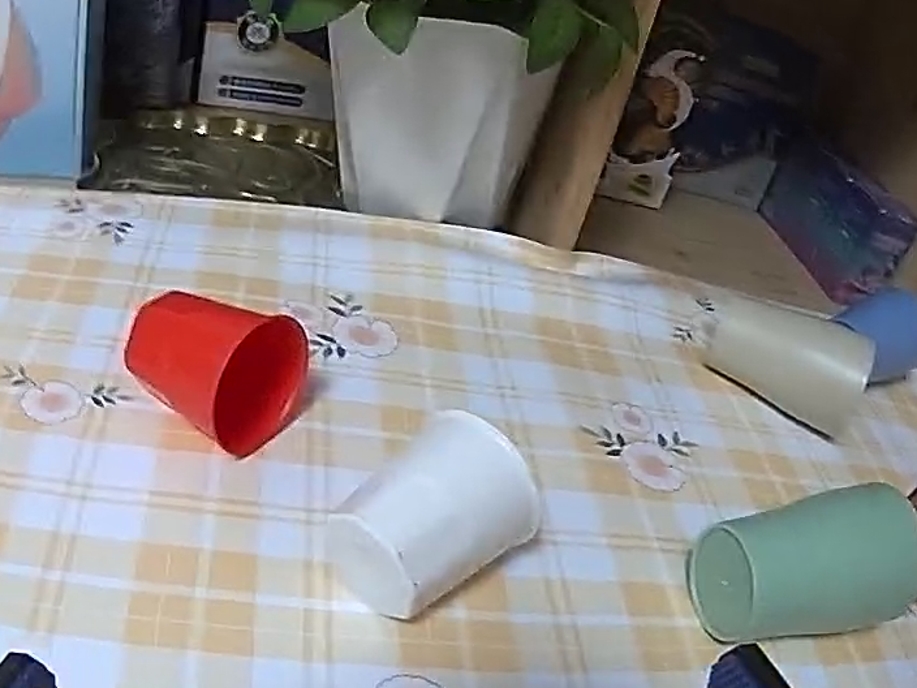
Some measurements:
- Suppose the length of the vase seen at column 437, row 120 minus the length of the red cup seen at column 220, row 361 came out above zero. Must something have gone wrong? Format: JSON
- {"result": "no"}
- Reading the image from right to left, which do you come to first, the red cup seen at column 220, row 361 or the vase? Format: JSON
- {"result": "the vase"}
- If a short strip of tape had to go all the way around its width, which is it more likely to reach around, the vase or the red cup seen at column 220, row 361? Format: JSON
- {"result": "the red cup"}
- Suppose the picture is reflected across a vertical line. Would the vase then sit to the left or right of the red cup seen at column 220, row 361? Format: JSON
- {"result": "left"}
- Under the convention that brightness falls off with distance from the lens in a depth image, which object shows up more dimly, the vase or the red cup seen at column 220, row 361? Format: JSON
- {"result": "the vase"}
